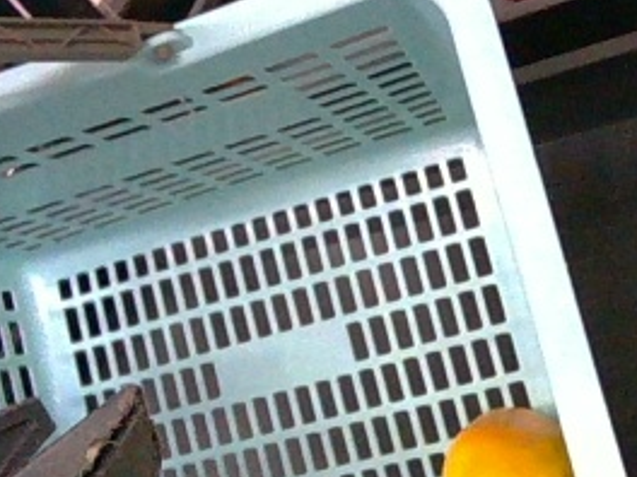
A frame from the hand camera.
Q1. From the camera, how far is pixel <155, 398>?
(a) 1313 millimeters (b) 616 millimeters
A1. b

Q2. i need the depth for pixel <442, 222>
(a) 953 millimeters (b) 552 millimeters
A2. b

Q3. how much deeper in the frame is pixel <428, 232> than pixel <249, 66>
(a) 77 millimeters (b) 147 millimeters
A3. b

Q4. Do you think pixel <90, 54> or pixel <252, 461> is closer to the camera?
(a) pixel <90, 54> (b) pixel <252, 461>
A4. a

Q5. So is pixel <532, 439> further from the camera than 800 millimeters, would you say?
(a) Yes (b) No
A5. b

